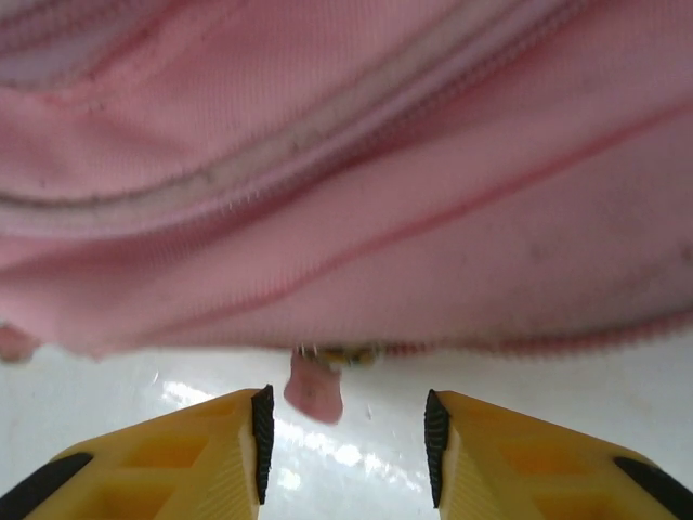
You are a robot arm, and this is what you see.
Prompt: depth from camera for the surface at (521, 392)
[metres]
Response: Close to 0.128 m.

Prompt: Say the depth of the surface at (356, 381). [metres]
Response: Close to 0.134 m.

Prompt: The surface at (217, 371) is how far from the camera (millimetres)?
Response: 139 mm or so.

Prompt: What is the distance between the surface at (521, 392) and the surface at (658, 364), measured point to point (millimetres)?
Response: About 40 mm apart.

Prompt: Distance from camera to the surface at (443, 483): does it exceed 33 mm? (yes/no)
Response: yes

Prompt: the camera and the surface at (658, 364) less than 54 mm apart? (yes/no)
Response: no

